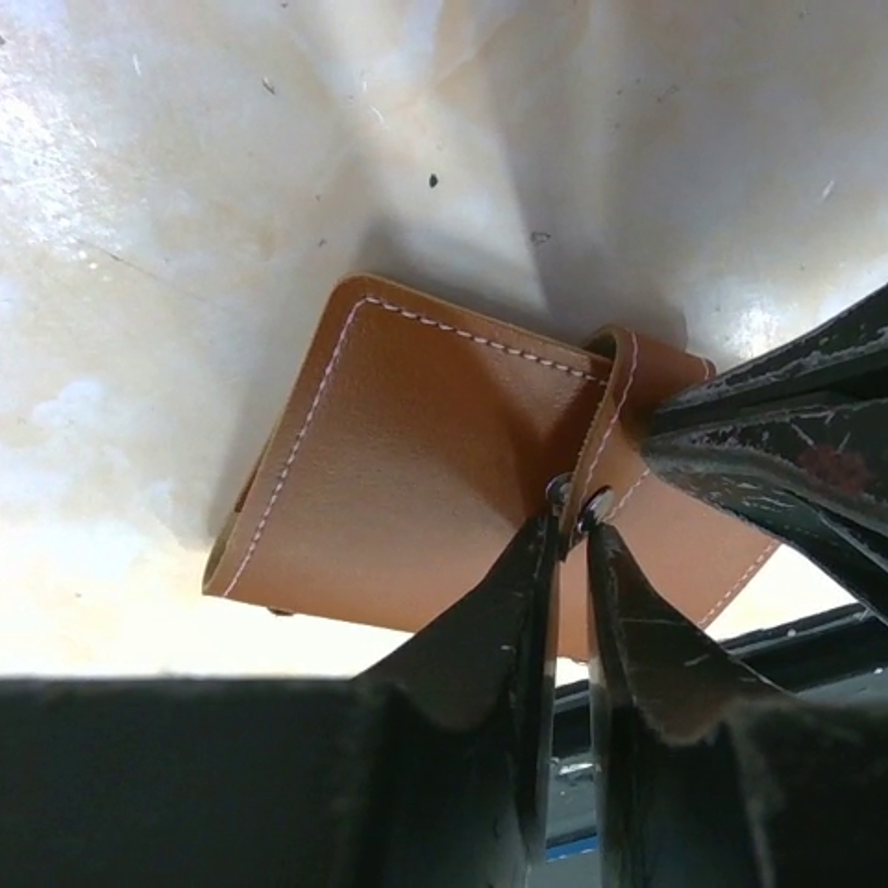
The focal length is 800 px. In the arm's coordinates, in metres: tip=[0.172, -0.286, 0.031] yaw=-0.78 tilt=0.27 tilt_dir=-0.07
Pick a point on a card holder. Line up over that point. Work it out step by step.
Card holder: at (398, 463)
Where the gripper would land: (561, 531)
Gap right in the picture ≈ -0.028 m
Gap up in the picture ≈ 0.017 m
Picture right, in the arm's axes = (cos(yaw), sin(yaw)) = (cos(-0.78), sin(-0.78)) = (0.711, -0.703)
Picture up, in the arm's axes = (-sin(yaw), cos(yaw)) = (0.703, 0.711)
Move = gap right · picture right + gap up · picture up = -0.028 · (0.711, -0.703) + 0.017 · (0.703, 0.711) = (-0.008, 0.032) m
Goal = tip + move = (0.172, -0.286) + (-0.008, 0.032) = (0.164, -0.254) m
Distance to move = √((-0.008)² + 0.032²) = 0.033 m
Lined up to begin with (within 0.02 m)? 0.033 ≥ 0.02, so no
